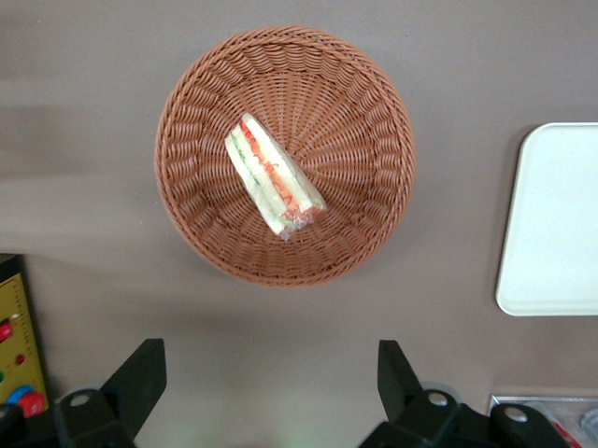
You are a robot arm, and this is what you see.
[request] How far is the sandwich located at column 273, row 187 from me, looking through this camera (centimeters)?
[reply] Around 36.1 cm.
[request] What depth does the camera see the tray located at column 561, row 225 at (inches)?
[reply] That's 19.0 in.
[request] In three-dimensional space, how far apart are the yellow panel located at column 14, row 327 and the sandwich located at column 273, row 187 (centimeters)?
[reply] I get 41.9 cm.
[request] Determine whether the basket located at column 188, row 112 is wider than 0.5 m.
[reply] No
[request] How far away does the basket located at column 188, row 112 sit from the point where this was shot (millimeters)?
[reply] I'd say 404 mm.
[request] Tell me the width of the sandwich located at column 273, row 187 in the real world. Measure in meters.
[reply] Best guess: 0.056 m.
